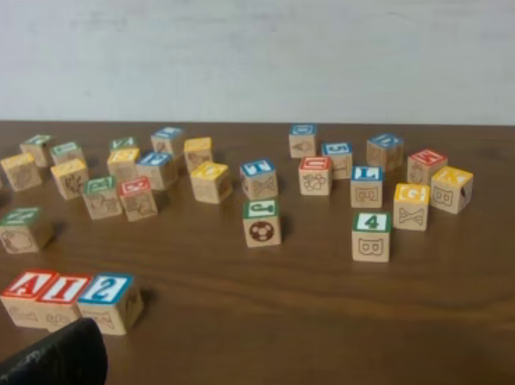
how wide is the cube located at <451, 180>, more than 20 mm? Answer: Yes.
